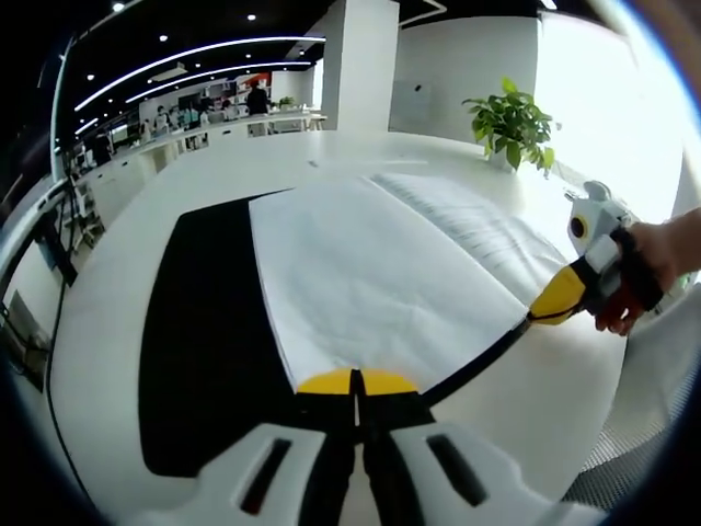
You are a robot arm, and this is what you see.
What is the depth value of point (532,287)? No need to be exact. 173 mm
nearer the camera? the potted plant seen at (515,122) or point (506,270) point (506,270)
What distance separates point (516,239) from the camera? No need to be exact. 242 mm
Measure the straight-line distance from point (510,359) to point (301,342). No need to be exact. 148 mm
Can you tell if point (510,359) is closer to the camera than point (199,163)? yes
If I'm looking through this camera, how far away is point (301,342)? No need to be exact. 136 mm
distance camera point (352,104)
No need to be exact. 2336 mm
Estimate how far point (199,163) lies from the potted plant seen at (515,122) in the physical scene. No need to be exact. 1013 mm
